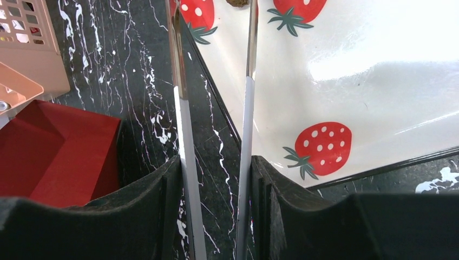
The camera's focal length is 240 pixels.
Looking down the gripper's axis, how far ahead of the tips is the red glossy paper bag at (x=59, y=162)? No need to be exact. Don't use digits.

Eight centimetres

Could you tell me how far to the left or right the red glossy paper bag is from the fingers? No need to be exact. Don't use digits.

Left by twenty centimetres

would 6 centimetres of forward travel leave the gripper short of the strawberry-printed plate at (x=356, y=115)

No

left/right distance from the fingertips to the strawberry-printed plate
No need to be exact. Don't use digits.

Right by eleven centimetres

